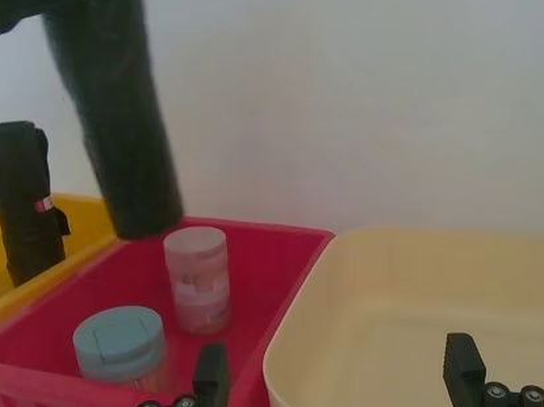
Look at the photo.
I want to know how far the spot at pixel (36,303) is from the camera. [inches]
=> I'd say 14.3 inches.
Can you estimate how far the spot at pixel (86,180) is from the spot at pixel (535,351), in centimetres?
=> Just about 52.6 centimetres.
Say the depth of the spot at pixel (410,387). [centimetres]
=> Close to 36.0 centimetres.
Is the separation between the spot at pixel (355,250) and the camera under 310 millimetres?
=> Nope.
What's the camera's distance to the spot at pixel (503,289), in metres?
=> About 0.426 metres.
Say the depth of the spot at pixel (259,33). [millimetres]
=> Estimated at 501 millimetres.
